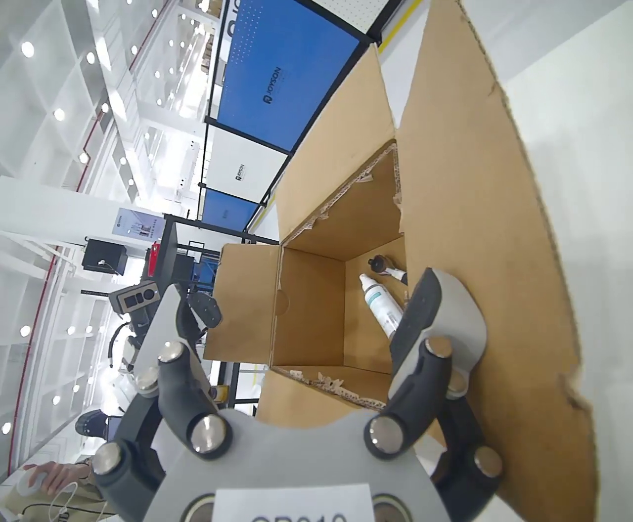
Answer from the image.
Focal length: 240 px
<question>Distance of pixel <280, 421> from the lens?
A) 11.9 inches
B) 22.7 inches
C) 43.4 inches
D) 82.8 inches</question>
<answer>A</answer>
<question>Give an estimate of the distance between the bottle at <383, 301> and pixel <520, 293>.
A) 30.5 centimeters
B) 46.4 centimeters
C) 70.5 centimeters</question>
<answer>A</answer>
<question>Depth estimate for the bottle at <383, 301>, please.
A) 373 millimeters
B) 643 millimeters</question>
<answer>A</answer>
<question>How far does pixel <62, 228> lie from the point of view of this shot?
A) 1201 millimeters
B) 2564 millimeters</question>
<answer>B</answer>
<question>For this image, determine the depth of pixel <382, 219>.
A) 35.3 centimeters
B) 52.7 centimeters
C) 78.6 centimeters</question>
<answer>A</answer>
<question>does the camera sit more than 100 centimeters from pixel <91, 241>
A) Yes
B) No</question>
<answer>A</answer>
